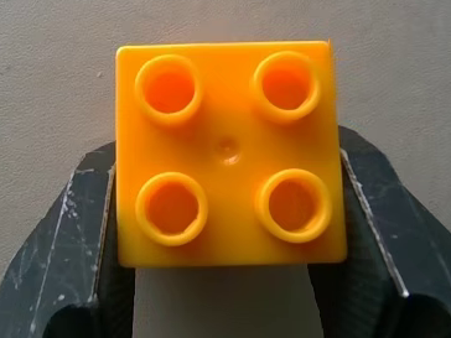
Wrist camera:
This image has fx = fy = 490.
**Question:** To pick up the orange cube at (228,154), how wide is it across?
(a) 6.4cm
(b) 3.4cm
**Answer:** (b)

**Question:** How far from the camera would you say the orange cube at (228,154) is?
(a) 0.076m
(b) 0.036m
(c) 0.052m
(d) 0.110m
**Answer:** (a)

